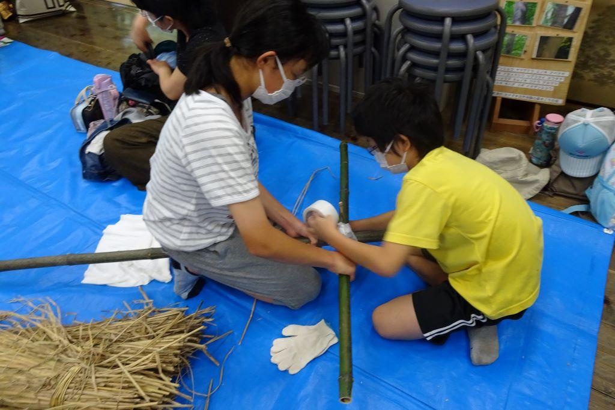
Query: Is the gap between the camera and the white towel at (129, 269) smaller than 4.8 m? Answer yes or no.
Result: yes
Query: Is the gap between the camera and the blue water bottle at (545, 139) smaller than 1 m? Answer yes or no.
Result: no
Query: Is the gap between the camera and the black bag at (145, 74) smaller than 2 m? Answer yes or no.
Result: no
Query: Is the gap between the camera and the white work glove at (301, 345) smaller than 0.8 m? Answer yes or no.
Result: no
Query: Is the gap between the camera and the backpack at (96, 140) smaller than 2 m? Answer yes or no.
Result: no
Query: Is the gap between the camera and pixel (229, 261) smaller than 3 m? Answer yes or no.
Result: yes
